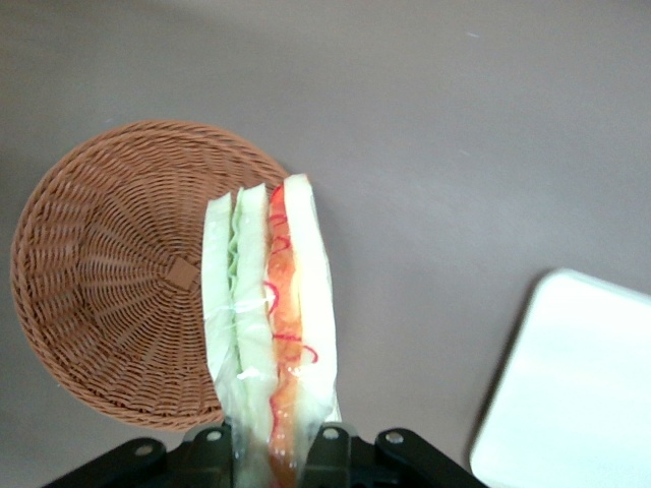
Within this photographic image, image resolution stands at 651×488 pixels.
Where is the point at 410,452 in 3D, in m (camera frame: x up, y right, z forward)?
(-0.054, 0.022, 0.104)

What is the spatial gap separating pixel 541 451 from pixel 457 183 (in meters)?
0.328

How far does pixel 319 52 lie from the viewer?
40.3 cm

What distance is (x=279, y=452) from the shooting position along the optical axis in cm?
12.5

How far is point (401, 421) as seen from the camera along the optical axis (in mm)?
449

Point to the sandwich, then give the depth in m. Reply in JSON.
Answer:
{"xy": [270, 305], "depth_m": 0.153}

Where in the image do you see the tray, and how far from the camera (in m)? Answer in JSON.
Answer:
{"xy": [580, 391], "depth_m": 0.452}

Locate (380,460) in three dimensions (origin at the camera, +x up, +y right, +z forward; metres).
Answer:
(-0.056, 0.014, 0.104)

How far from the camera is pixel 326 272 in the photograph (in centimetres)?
16.3

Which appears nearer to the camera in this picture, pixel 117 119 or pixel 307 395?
pixel 307 395

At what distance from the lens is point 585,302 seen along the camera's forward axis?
0.441m

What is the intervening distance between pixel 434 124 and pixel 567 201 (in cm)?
17.0

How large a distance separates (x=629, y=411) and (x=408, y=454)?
50.1 cm

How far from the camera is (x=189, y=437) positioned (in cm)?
11.6

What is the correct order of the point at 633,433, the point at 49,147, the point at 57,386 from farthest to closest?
the point at 633,433, the point at 57,386, the point at 49,147

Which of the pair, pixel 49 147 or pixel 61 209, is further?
pixel 49 147

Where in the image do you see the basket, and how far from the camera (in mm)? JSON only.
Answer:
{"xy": [103, 275], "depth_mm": 401}

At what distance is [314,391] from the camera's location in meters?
0.137

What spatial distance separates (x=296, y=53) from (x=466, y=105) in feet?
0.608

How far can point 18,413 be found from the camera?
429mm
